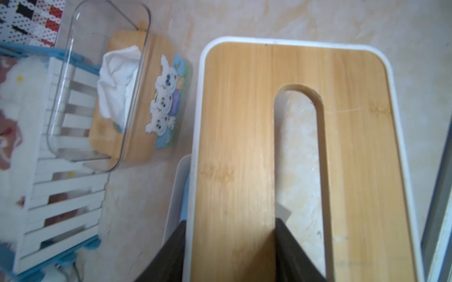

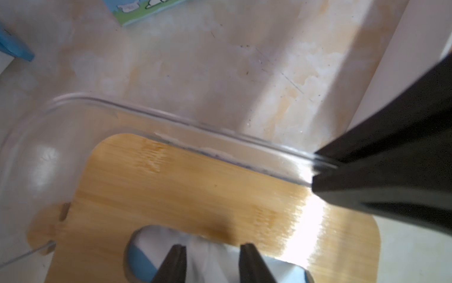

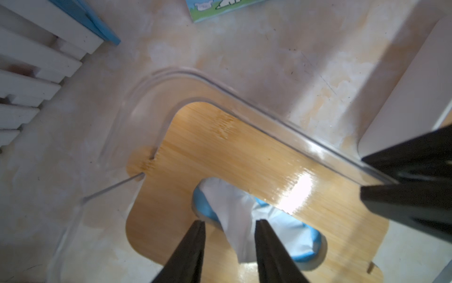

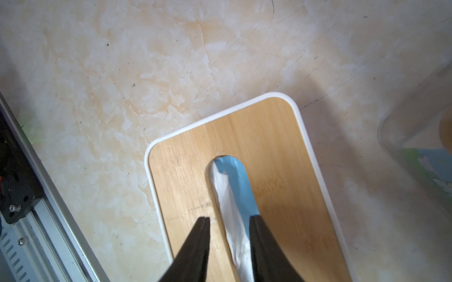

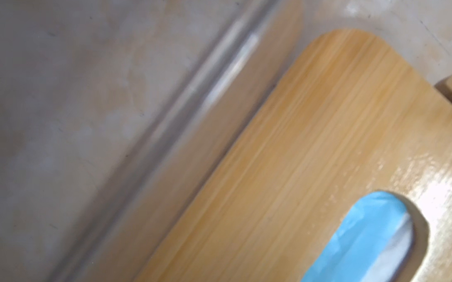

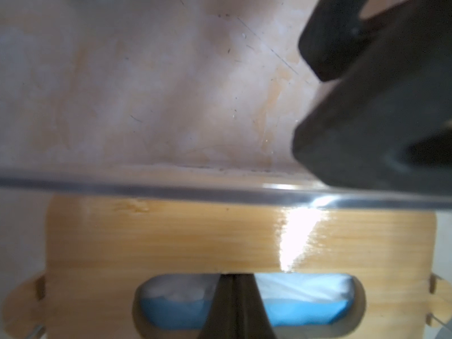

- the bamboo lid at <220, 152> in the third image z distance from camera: 10.1cm.
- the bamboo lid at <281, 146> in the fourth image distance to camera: 10.8cm.
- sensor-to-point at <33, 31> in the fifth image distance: 15.8cm.
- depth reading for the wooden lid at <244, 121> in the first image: 8.7cm.
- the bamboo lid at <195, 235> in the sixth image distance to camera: 8.1cm.
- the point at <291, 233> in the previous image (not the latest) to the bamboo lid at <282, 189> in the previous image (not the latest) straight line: 1.3cm.
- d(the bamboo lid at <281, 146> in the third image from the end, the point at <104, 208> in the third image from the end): 24.4cm.
